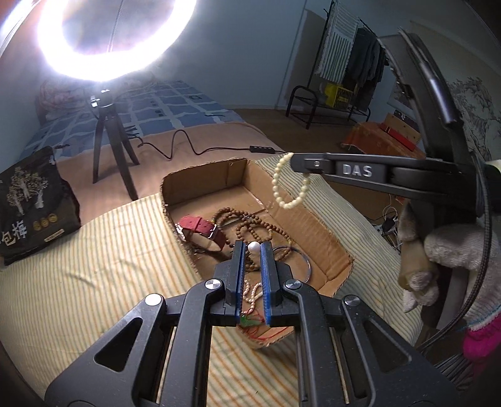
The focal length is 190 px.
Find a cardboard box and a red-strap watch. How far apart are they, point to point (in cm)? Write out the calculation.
Cardboard box: at (239, 184), depth ≈ 37.8 cm
Red-strap watch: at (197, 231), depth ≈ 21.8 cm
Difference across the image ≈ 7.6 cm
Depth difference = 37.8 − 21.8 = 16.0 cm
Straight-line distance = √(difference across the image² + depth difference²) = √(7.6² + 16.0²) = 17.7 cm
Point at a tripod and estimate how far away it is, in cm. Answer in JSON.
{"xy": [108, 120], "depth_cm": 23.9}
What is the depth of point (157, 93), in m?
0.890
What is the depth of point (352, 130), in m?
1.437
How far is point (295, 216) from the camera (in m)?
0.298
